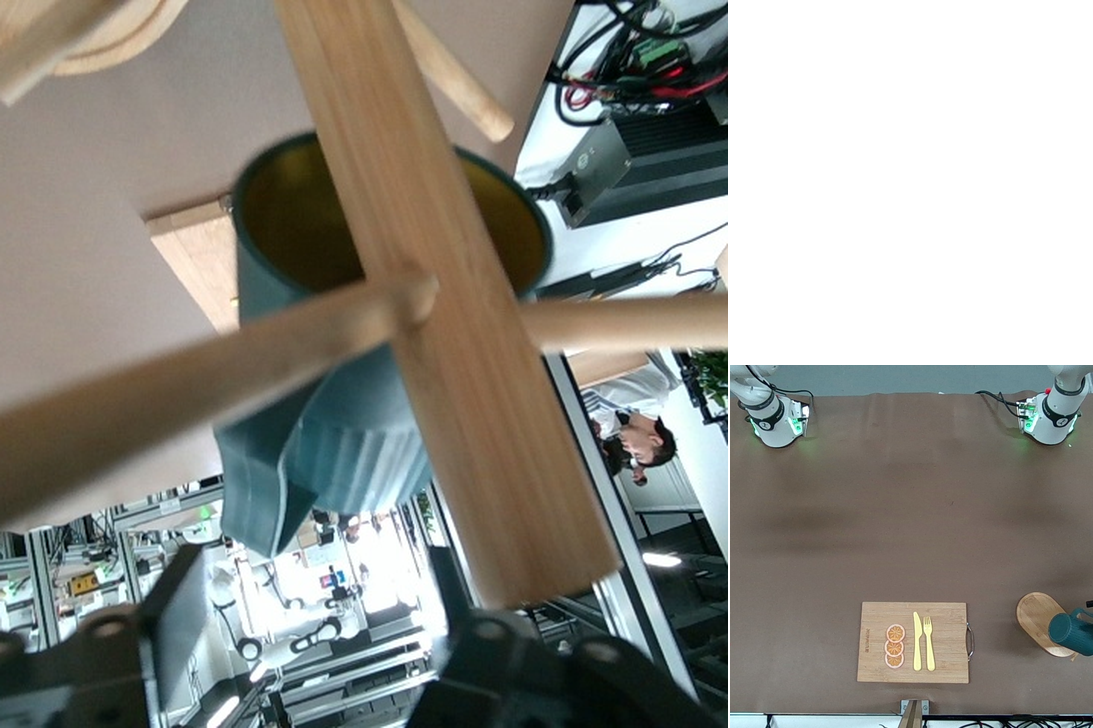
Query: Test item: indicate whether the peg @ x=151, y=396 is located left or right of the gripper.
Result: Left.
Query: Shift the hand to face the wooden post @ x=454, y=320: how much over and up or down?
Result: Right: 1.1 inches, then up: 3.0 inches.
